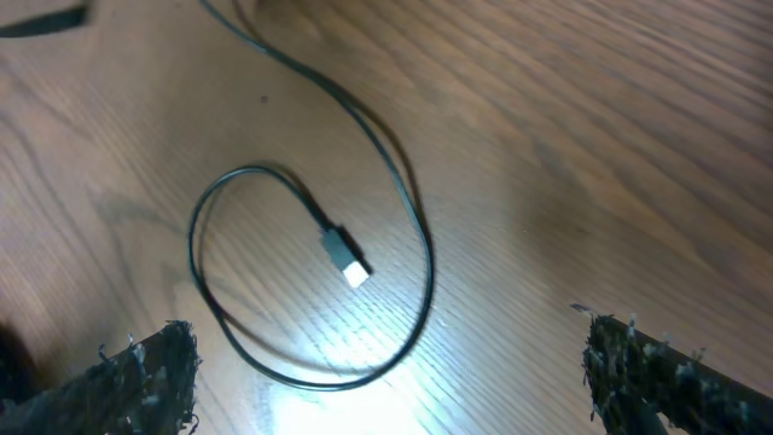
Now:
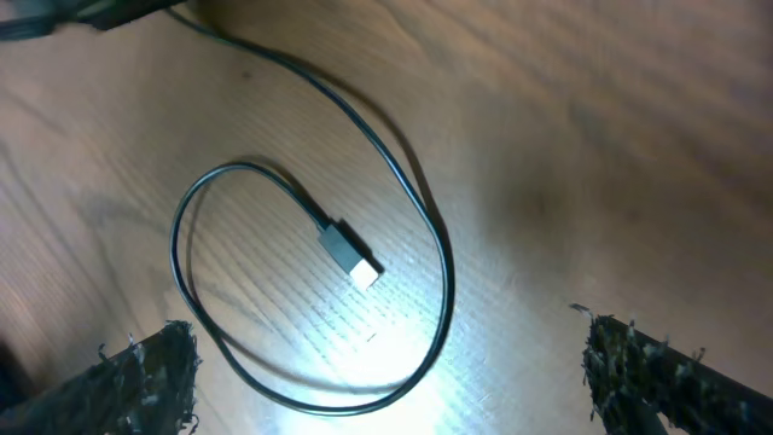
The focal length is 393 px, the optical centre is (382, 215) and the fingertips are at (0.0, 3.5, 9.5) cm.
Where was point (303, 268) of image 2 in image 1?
[303, 268]
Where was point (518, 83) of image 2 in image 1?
[493, 121]
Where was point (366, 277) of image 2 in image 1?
[358, 277]
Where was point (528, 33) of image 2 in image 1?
[502, 82]
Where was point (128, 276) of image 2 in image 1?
[141, 272]
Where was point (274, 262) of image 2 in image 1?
[278, 262]
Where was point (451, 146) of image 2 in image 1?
[435, 169]
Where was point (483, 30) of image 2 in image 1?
[468, 77]
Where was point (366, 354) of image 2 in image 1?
[353, 344]
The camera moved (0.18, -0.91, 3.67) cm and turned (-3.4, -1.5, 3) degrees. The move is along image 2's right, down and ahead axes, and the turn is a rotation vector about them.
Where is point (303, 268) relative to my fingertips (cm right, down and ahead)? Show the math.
Match in image 1: (303, 268)
Lens distortion: small
With the camera's turn undone = (303, 268) rotated by (3.4, 1.5, -3) degrees = (316, 248)
Shift in y = 248 - 268 = -20 px
Pixels from centre = 248 - 215 = 33 px
Depth = (focal length · move down - pixels from centre · move ahead) / shift = (393 · (-0.91) - 33 · 3.67) / (-20) = (-357.63 - 121.11) / (-20) = -478.74 / (-20) = 23.9 cm
Right of the camera = (x - centre x) · depth / focal length = (303 - 382) · 23.9 / 393 = -4.8 cm
Down from the camera = (y - centre y) · depth / focal length = (268 - 215) · 23.9 / 393 = 3.2 cm
Offset = (right, down, depth) - fingertips = (-4.8, 3.2, 23.9) - (0.0, 3.5, 9.5) = (-4.8, -0.3, 14.4) cm
If I closed now, would that point be between the fingertips? no
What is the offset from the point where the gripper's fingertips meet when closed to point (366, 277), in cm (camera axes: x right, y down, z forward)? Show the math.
Match in image 1: (358, 277)
Lens distortion: small
With the camera's turn undone = (358, 277) rotated by (3.4, 1.5, -3) degrees = (371, 254)
Shift in y = 254 - 277 = -23 px
Pixels from centre = 254 - 215 = 39 px
Depth = (focal length · move down - pixels from centre · move ahead) / shift = (393 · (-0.91) - 39 · 3.67) / (-23) = (-357.63 - 143.13) / (-23) = -500.76 / (-23) = 21.8 cm
Right of the camera = (x - centre x) · depth / focal length = (366 - 382) · 21.8 / 393 = -0.9 cm
Down from the camera = (y - centre y) · depth / focal length = (277 - 215) · 21.8 / 393 = 3.4 cm
Offset = (right, down, depth) - fingertips = (-0.9, 3.4, 21.8) - (0.0, 3.5, 9.5) = (-0.9, -0.1, 12.3) cm
If I closed now, would that point be between the fingertips? no
